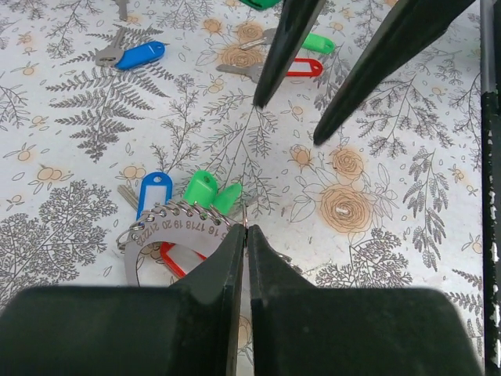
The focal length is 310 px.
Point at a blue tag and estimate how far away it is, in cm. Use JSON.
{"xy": [149, 52], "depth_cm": 27.5}
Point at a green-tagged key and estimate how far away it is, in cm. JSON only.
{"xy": [317, 43], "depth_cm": 30.7}
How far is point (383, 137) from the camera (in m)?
0.27
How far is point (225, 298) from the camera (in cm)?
6.6
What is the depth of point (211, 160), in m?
0.24
